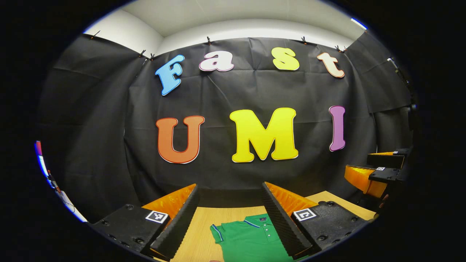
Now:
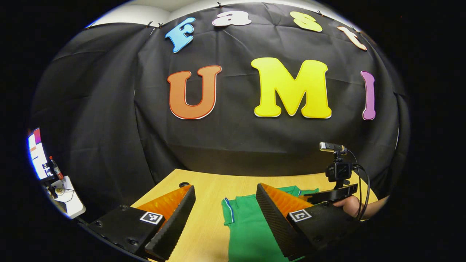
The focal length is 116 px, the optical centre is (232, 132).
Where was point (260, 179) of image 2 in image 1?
[241, 209]
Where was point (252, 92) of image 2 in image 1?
[230, 141]
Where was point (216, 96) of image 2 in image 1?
[199, 145]
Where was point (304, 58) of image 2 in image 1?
[276, 106]
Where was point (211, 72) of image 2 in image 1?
[195, 122]
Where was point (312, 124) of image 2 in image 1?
[282, 164]
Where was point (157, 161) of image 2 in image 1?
[146, 196]
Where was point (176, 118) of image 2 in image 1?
[164, 161]
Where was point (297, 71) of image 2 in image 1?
[268, 121]
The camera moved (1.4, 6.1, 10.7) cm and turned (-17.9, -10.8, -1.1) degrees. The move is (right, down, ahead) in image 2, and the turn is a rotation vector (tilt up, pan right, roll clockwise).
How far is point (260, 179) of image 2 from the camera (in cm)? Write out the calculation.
In image 1: (241, 209)
Lens distortion: too large to triangulate
Depth by eye ≈ 48.2 cm
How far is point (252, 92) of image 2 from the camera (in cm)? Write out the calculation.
In image 1: (230, 141)
Lens distortion: too large to triangulate
Depth by eye ≈ 42.4 cm
